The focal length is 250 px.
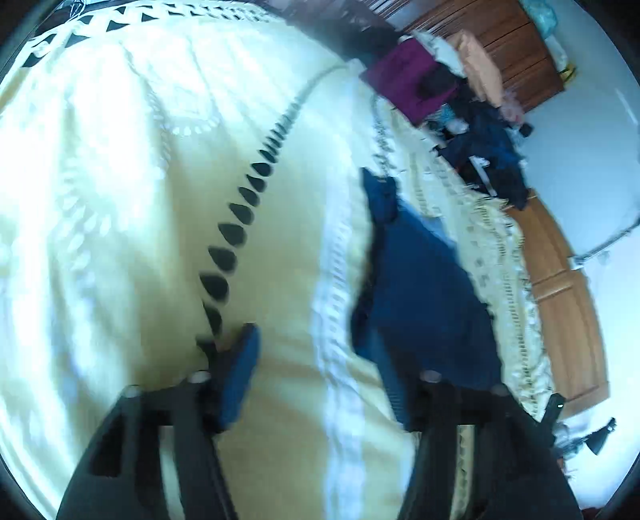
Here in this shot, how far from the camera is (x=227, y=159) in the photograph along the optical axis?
0.644 ft

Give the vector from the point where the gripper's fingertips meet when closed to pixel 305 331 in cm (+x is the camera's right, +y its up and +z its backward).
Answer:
(-0.7, -1.1, -3.8)

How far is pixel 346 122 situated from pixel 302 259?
0.362 metres

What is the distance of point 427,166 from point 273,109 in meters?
0.670

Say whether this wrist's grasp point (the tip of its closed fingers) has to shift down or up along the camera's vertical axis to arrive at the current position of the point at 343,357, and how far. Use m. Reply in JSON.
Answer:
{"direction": "down", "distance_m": 0.033}

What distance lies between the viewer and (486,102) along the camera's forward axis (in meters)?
1.080

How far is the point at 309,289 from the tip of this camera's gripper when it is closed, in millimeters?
66

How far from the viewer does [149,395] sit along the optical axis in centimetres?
6.0

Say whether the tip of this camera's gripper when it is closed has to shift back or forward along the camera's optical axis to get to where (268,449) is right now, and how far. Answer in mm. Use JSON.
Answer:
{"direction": "back", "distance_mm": 28}

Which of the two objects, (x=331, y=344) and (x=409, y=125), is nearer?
(x=331, y=344)

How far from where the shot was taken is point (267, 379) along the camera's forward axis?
0.126 metres

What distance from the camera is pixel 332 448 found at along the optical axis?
4.92 inches

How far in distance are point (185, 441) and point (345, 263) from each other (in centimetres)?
20.9

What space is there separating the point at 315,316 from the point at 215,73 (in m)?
0.335

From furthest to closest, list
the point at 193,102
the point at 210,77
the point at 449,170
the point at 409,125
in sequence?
the point at 449,170, the point at 409,125, the point at 210,77, the point at 193,102

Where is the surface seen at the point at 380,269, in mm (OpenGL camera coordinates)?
(68, -4, -254)

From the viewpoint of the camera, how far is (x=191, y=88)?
20.1 centimetres

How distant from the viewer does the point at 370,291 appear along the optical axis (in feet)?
0.769

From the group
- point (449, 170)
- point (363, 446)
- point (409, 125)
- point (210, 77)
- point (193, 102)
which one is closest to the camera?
point (363, 446)

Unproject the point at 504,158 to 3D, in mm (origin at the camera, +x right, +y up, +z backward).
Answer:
(1249, 712, -1153)

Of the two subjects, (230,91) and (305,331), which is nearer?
(305,331)

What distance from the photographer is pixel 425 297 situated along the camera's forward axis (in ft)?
0.976

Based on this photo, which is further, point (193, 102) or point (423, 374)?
point (193, 102)

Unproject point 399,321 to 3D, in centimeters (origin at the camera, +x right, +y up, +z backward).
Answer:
(8.8, -5.9, -24.4)

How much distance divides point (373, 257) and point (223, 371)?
21.8 centimetres

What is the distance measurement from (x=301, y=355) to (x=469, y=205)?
4.137 ft

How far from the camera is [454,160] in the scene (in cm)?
123.9
